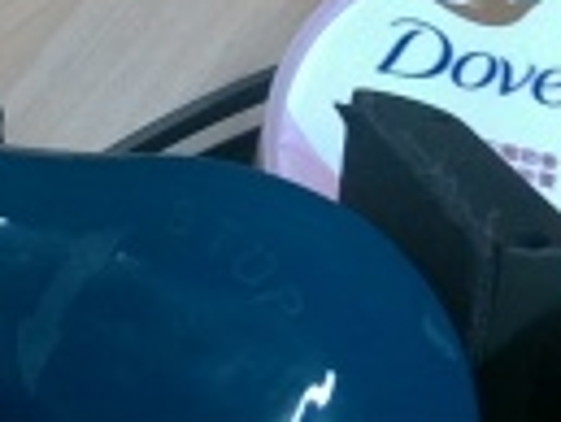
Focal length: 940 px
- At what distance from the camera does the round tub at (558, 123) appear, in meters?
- Roughly 0.181 m
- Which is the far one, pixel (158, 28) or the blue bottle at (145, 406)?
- Pixel (158, 28)
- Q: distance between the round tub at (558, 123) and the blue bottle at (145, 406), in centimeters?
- Roughly 12.8 cm
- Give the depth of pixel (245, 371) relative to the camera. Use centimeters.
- Roughly 7.2 cm
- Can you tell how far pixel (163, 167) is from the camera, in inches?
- Roughly 3.2 in
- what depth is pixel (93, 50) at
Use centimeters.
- Roughly 25.7 cm
